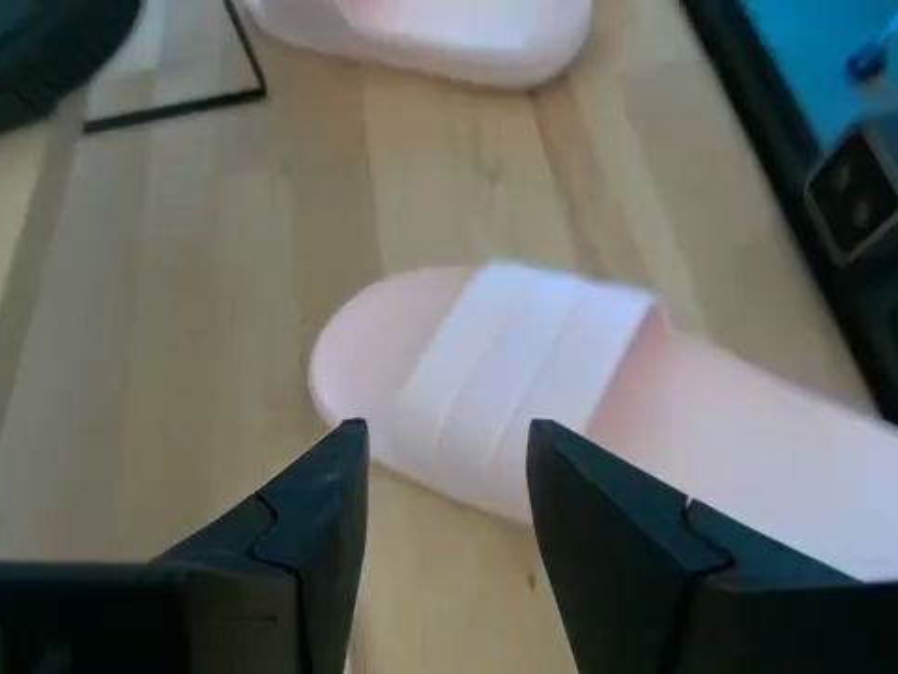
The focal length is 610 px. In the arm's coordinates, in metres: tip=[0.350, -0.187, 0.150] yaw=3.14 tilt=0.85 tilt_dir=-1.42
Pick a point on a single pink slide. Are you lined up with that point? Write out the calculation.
Single pink slide: pixel (524, 392)
Going straight down, the gripper lands at: (472, 569)
Error right in the picture ≈ 0.026 m
Error up in the picture ≈ 0.055 m
Picture right, in the arm's axes = (cos(yaw), sin(yaw)) = (cos(3.14), sin(3.14)) = (-1.000, 0.002)
Picture up, in the arm's axes = (-sin(yaw), cos(yaw)) = (-0.002, -1.000)
Move = error right * picture right + error up * picture up = 0.026 * (-1.000, 0.002) + 0.055 * (-0.002, -1.000) = (-0.026, -0.055) m
Goal = tip + move = (0.350, -0.187) + (-0.026, -0.055) = (0.324, -0.242) m
Length of the move = sqrt((-0.026)^2 + (-0.055)^2) = 0.061 m
Lined up (within 0.02 m)? 0.061 >= 0.02, so no
